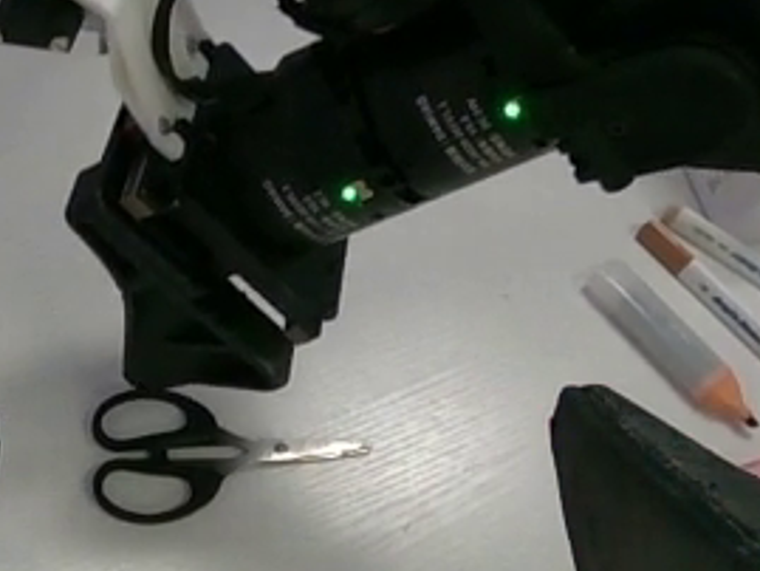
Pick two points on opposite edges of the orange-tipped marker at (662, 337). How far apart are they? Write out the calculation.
Real span ≈ 10.4 cm
Opposite edges: (596, 271), (753, 429)
Apparent span = √((753 − 596)² + (429 − 271)²) = 223 px
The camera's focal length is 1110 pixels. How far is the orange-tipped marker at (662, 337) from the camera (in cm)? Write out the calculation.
Depth = focal length × real span ÷ apparent span = 1110 × 10.4 ÷ 223 = 51.8 cm
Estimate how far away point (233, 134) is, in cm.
33.9
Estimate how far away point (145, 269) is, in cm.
35.5
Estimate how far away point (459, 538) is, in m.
0.459
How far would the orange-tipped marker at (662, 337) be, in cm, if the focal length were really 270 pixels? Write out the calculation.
Depth = focal length × real span ÷ apparent span = 270 × 10.4 ÷ 223 = 12.6 cm
